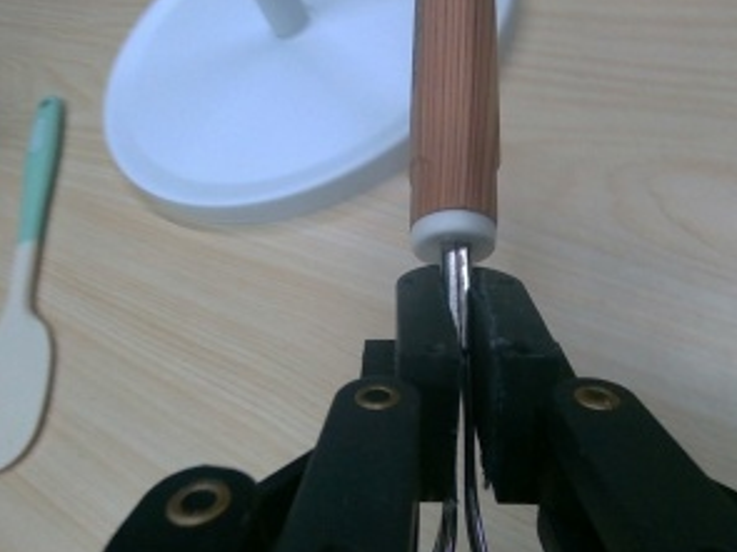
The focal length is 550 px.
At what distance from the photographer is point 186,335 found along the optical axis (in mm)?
211

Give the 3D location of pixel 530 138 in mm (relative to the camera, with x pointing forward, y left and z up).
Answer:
(196, -60, 50)

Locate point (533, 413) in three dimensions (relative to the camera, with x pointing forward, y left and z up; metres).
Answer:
(0.072, -0.022, -0.019)

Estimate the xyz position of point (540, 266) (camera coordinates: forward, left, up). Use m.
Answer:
(0.172, -0.056, 0.003)

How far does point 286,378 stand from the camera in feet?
0.61

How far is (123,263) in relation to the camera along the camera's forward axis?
0.24m

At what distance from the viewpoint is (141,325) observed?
221 millimetres

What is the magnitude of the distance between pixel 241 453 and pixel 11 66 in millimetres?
327

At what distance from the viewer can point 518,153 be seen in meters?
0.20

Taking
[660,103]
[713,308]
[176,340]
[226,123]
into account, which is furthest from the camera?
[226,123]

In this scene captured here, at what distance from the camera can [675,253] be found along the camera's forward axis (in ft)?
0.52

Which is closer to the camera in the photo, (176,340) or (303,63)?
(176,340)

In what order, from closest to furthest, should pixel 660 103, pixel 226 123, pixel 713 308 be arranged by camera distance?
pixel 713 308 < pixel 660 103 < pixel 226 123

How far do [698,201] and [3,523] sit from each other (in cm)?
26.1

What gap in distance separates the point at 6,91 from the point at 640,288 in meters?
0.38

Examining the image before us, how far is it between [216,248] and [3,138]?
0.626ft

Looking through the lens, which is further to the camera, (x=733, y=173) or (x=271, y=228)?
(x=271, y=228)

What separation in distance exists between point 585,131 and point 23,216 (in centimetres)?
25.8

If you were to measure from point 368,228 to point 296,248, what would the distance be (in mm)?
30

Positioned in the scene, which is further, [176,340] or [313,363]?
[176,340]

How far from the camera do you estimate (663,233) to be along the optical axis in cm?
16.2

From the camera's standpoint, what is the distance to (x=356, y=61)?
233 millimetres

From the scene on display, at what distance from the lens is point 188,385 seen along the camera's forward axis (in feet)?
0.66
